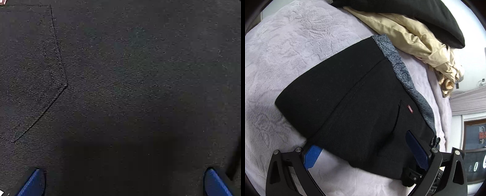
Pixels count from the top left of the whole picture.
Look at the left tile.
Prompt: Compute the norm of the vector from the point at (56, 150) to the stitched back pocket at (5, 70). (in cm) No need to be exact. Leave out the unit.
Response: 6

Prompt: How far off is the stitched back pocket at (5, 70) from whoever took this picture? (in cm) No need to be exact. Leave out the unit.
Response: 11

Prompt: Estimate how far from the lens the pants at (128, 89) is. (in cm) No need to be exact. Leave out the unit.
Response: 10

Prompt: Distance from camera to the point at (61, 22): does it exceed 7cm?
Response: yes

